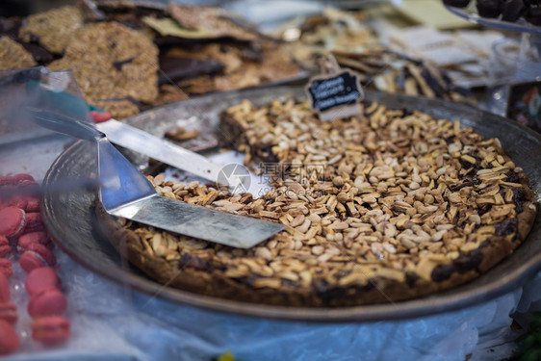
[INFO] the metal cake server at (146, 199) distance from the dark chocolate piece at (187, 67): 320 mm
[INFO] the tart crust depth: 507 mm
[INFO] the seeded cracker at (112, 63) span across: 105 mm
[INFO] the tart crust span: 345 mm
